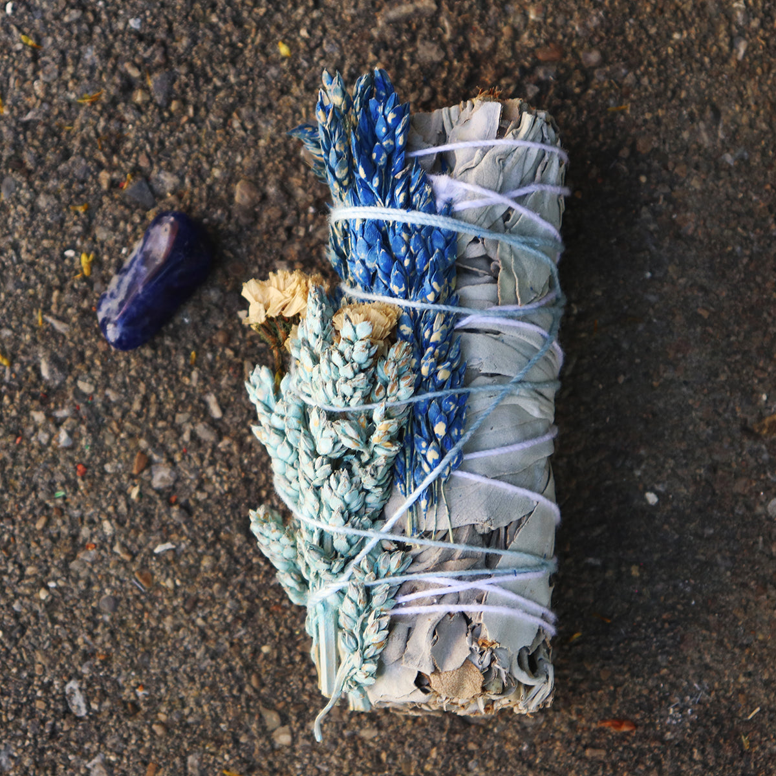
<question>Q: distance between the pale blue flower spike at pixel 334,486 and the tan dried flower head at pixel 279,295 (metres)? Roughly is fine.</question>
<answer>My estimate is 0.03 metres.</answer>
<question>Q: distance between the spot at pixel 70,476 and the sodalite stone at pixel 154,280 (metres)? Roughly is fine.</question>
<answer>My estimate is 0.04 metres.</answer>
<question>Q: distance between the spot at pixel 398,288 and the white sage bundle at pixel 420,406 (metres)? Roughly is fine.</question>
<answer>My estimate is 0.02 metres.</answer>
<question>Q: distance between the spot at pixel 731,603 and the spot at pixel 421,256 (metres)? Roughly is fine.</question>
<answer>My estimate is 0.10 metres.</answer>
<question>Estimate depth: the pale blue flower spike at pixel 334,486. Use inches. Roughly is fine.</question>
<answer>Somewhere near 6 inches.</answer>
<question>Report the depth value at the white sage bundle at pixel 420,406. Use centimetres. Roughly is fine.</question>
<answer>14 centimetres or so.</answer>
